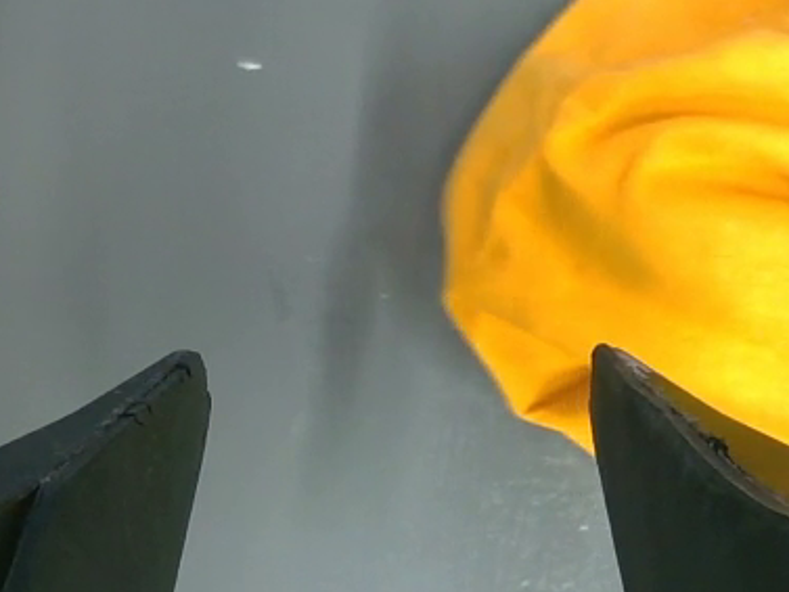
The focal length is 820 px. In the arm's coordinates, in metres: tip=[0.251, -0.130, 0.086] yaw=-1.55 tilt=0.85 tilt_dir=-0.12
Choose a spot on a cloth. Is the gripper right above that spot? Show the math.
Cloth: pixel (758, 174)
Spot straight below the gripper: (353, 328)
Error right in the image ≈ 0.073 m
Error up in the image ≈ 0.036 m
Image right, in the arm's axes = (cos(yaw), sin(yaw)) = (cos(-1.55), sin(-1.55)) = (0.021, -1.000)
Image up, in the arm's axes = (-sin(yaw), cos(yaw)) = (1.000, 0.021)
Move = error right × image right + error up × image up = 0.073 × (0.021, -1.000) + 0.036 × (1.000, 0.021) = (0.038, -0.072) m
Goal = tip + move = (0.251, -0.130) + (0.038, -0.072) = (0.289, -0.202) m
Distance to move = √(0.038² + (-0.072)²) = 0.081 m
Lined up (within 0.02 m)? 0.081 ≥ 0.02, so no
